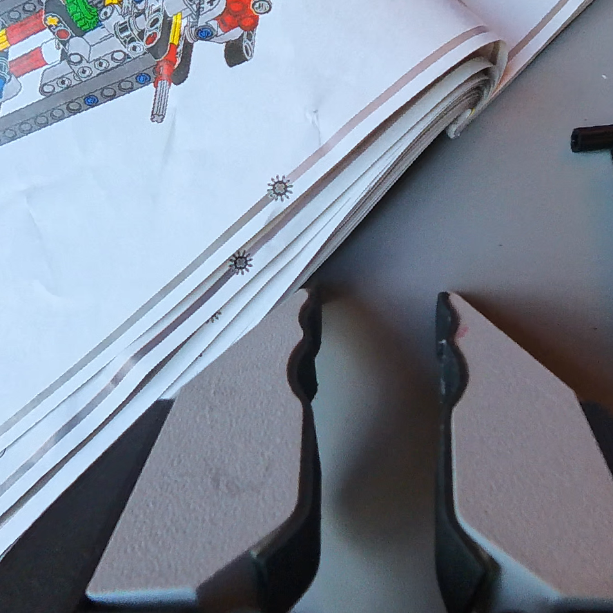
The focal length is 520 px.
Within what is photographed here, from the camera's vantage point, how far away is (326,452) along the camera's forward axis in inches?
5.72

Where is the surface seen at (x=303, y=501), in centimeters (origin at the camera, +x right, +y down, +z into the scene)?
(0.0, 2.9, 7.3)

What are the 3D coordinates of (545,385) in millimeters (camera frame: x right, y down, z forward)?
(45, 15, 90)

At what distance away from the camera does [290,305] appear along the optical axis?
124 millimetres

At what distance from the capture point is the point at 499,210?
156 millimetres

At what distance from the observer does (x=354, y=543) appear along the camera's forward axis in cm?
13.8

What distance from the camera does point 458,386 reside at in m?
0.097

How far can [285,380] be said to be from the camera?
98 mm

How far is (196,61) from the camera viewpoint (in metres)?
0.145

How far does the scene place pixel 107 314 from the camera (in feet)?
0.481

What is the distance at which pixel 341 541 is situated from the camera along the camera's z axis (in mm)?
138

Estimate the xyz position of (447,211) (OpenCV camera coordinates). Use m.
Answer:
(0.045, -0.028, 0.158)
